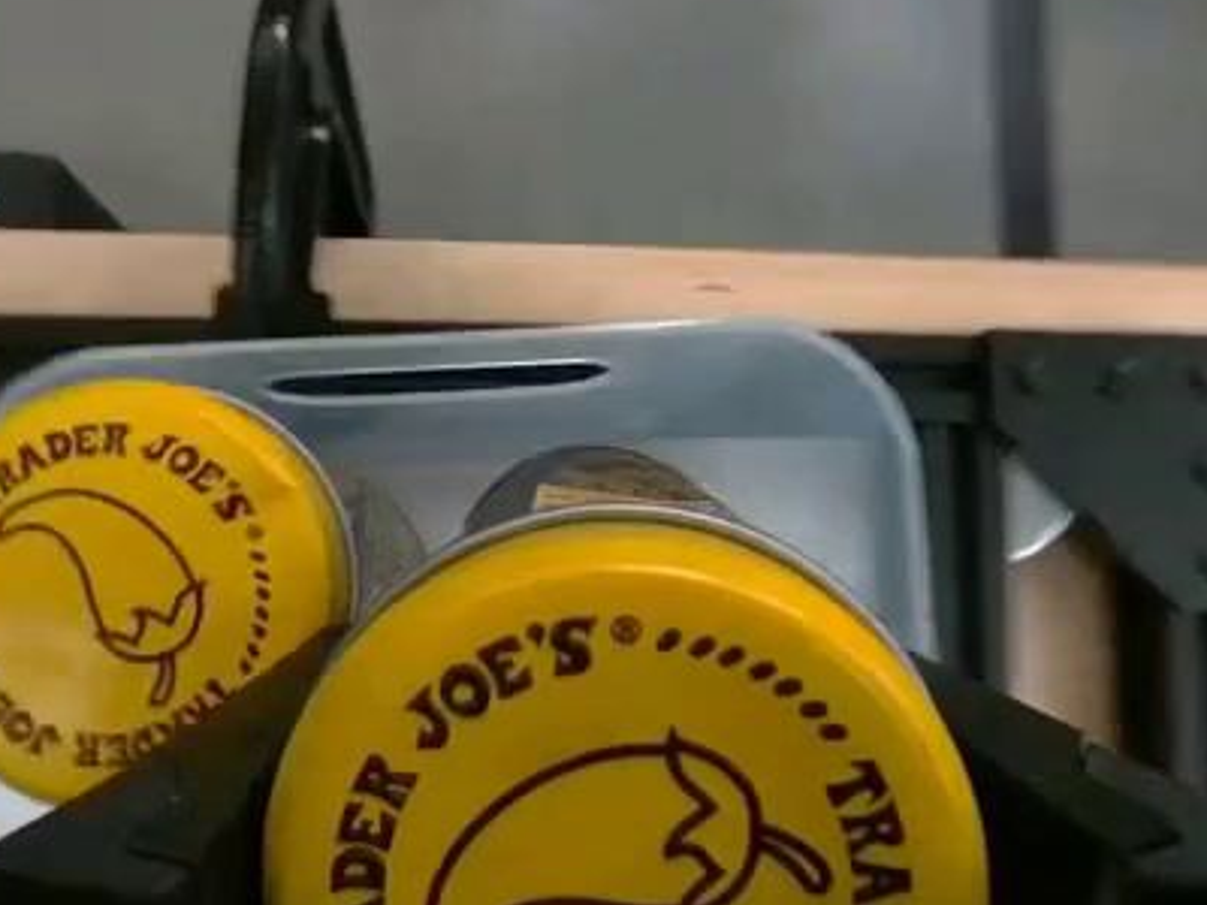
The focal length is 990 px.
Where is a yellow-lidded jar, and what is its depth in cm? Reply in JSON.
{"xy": [626, 797], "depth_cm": 6.7}
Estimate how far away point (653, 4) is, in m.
1.12
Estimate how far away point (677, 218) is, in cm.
110.7
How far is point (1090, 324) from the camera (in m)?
0.23
